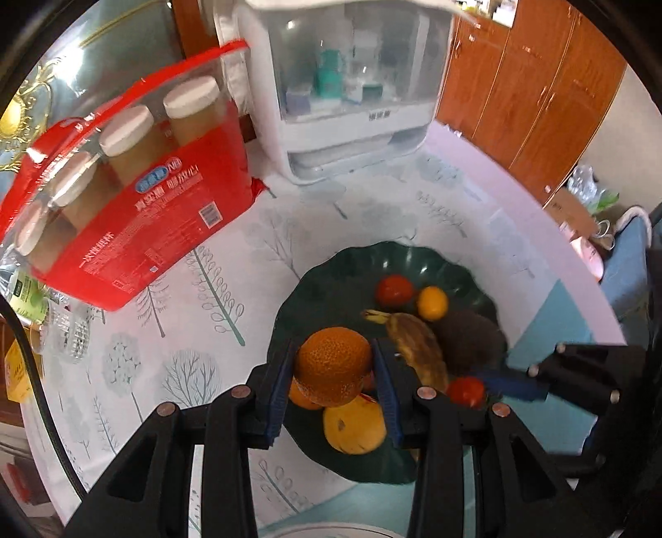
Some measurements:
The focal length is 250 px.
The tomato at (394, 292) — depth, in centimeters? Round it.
Estimated at 24 centimeters.
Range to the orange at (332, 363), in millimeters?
I'd say 102 millimeters.
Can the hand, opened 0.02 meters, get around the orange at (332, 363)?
No.
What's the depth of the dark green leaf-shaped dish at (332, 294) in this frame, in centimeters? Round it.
Its depth is about 25 centimeters.
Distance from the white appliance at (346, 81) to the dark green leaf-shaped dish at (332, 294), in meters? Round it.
~0.25 meters
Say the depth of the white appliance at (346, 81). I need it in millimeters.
Looks like 228 millimeters.
